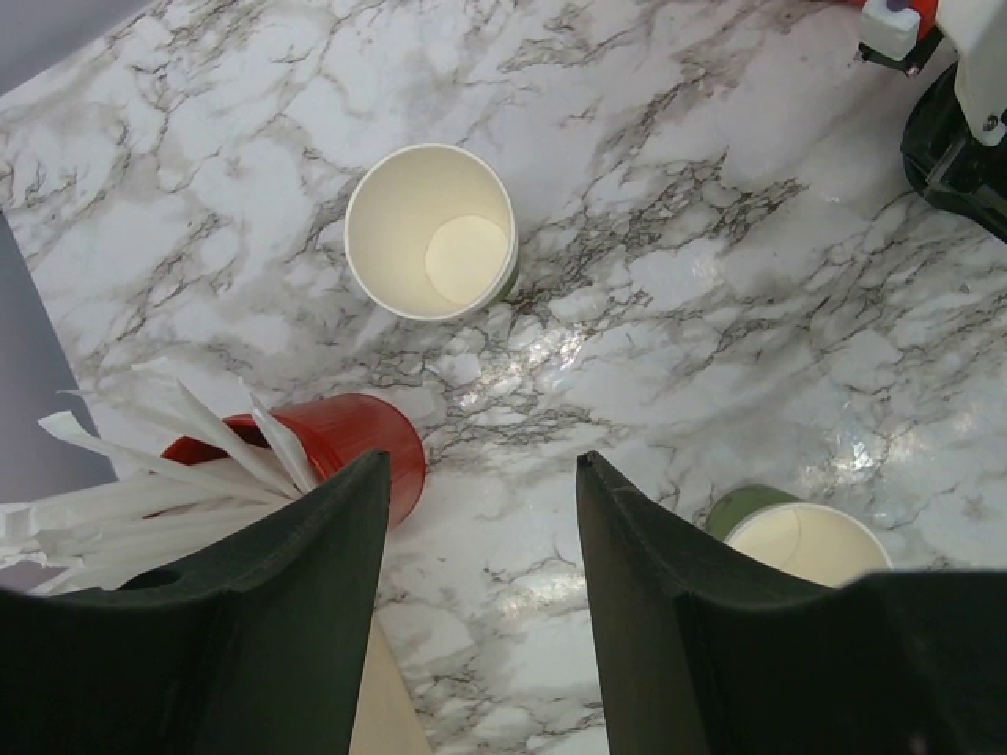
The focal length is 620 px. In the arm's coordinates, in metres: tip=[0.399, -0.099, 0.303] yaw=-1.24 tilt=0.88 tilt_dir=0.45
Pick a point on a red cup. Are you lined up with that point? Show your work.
Red cup: pixel (337, 428)
Spot straight below the gripper: (554, 410)
Gap right in the image ≈ -0.114 m
Gap up in the image ≈ -0.006 m
Image right, in the arm's axes = (cos(yaw), sin(yaw)) = (cos(-1.24), sin(-1.24)) = (0.325, -0.946)
Image up, in the arm's axes = (-sin(yaw), cos(yaw)) = (0.946, 0.325)
Move = gap right * image right + gap up * image up = -0.114 * (0.325, -0.946) + (-0.006) * (0.946, 0.325) = (-0.043, 0.106) m
New position = tip + move = (0.399, -0.099) + (-0.043, 0.106) = (0.356, 0.007) m
Distance to move = sqrt((-0.043)^2 + 0.106^2) = 0.114 m
Lined up (within 0.02 m)? 0.114 >= 0.02, so no
